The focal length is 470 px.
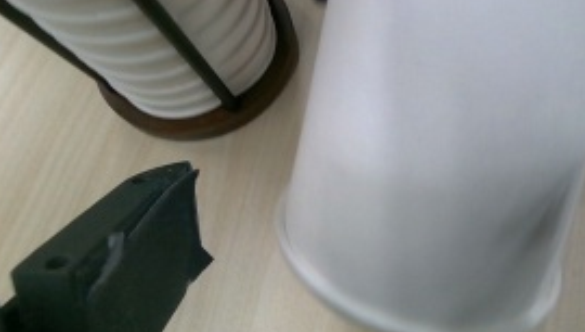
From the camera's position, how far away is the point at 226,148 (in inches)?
9.81

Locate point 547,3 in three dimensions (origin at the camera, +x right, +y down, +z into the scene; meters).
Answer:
(0.046, -0.029, 0.078)

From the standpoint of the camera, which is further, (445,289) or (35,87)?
(35,87)

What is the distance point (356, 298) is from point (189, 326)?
136 millimetres

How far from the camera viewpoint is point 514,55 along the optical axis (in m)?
0.082

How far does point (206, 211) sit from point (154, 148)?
45 millimetres

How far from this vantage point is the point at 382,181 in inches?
3.86

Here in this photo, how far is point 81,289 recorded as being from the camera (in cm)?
6.2

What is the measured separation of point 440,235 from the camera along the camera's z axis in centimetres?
9.7

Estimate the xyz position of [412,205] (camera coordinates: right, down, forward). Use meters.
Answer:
(0.025, 0.008, 0.097)

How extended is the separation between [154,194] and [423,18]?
57 millimetres

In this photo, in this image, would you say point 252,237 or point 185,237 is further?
point 252,237

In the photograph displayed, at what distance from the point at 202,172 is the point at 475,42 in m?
0.184

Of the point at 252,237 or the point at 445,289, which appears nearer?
the point at 445,289

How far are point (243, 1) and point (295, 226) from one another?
0.398 feet

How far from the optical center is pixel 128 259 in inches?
2.78

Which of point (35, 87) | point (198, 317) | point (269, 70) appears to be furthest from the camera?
point (35, 87)

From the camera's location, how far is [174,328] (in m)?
0.224

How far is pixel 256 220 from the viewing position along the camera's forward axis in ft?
0.769

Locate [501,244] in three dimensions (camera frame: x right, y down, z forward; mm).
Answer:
(45, 17, 98)

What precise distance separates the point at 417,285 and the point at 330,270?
0.068ft

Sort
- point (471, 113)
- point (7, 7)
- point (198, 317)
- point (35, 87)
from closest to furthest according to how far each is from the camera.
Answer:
point (471, 113) → point (7, 7) → point (198, 317) → point (35, 87)

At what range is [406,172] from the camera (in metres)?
0.095
